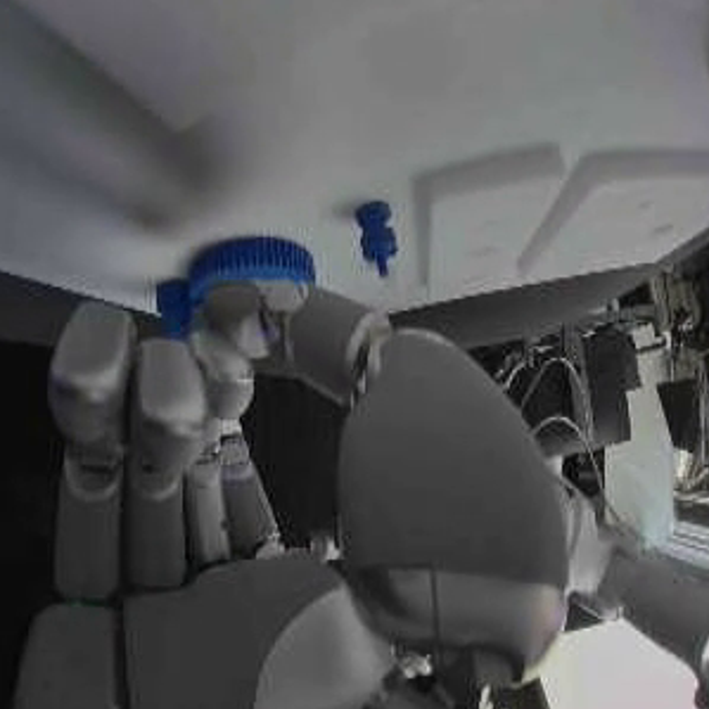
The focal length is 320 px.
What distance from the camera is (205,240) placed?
117 mm

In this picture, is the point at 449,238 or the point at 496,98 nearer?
the point at 496,98

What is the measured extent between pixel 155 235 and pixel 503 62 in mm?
121

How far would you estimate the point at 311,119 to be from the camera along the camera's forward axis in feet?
0.245

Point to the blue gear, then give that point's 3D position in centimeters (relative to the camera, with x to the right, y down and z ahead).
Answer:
(245,269), at (-4.2, -2.7, 11.8)

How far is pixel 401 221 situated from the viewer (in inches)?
5.31

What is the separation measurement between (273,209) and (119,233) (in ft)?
0.195

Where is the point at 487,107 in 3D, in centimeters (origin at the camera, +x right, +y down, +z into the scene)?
(3.9, -5.4, 7.7)

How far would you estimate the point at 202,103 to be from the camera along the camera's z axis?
57mm

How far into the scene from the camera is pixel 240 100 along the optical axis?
0.205ft

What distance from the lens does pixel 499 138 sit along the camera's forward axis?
0.090 meters

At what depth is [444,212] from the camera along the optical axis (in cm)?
11.4

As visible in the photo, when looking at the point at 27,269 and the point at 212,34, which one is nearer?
the point at 212,34

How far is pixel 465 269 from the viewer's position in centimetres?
18.1

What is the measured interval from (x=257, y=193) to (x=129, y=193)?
42 mm

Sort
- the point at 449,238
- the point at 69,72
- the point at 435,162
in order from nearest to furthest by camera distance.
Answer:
the point at 69,72, the point at 435,162, the point at 449,238

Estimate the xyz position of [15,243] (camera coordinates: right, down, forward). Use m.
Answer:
(-0.123, -0.036, 0.071)
